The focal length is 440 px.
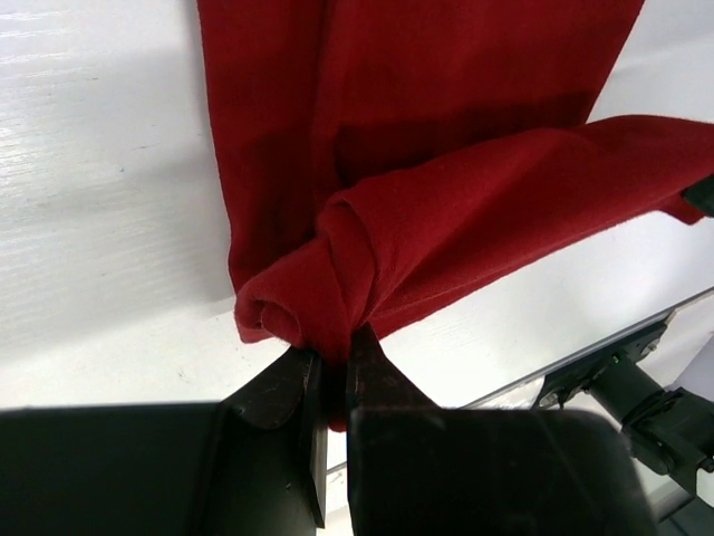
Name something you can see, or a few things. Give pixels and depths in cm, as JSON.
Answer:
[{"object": "dark red shirt", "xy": [446, 111], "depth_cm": 18.3}]

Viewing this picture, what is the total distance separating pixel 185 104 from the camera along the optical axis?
146mm

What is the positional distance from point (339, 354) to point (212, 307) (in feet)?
0.388

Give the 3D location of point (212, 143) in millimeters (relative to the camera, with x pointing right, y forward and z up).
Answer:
(-54, 158, 48)

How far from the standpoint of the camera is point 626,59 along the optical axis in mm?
224

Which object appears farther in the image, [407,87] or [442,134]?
[442,134]

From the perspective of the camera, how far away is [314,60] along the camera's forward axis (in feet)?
0.484

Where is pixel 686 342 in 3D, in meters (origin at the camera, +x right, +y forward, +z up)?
(0.487, 0.644, -0.101)

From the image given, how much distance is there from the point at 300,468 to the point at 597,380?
0.536 metres

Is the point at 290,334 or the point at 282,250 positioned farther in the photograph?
the point at 282,250

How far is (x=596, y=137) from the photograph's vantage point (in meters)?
0.171

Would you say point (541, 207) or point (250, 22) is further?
point (541, 207)

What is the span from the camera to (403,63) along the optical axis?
160 mm

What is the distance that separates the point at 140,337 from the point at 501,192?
167mm

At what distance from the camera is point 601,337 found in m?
0.484

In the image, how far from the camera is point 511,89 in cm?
19.3

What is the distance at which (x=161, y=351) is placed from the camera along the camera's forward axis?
0.209 metres
